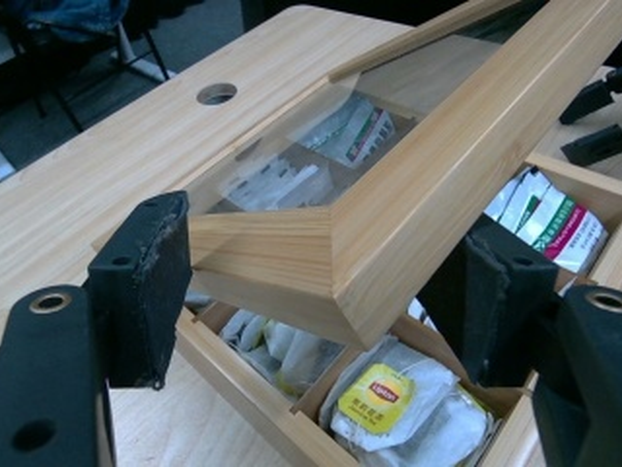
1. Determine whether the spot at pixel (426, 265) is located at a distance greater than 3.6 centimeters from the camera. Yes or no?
yes
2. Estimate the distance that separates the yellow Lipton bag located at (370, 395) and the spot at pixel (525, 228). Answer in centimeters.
13
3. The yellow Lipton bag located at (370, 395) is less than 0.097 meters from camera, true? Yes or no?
no
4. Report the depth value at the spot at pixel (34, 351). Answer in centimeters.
6
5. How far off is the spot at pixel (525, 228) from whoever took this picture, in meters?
0.25
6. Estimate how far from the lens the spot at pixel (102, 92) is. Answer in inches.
73
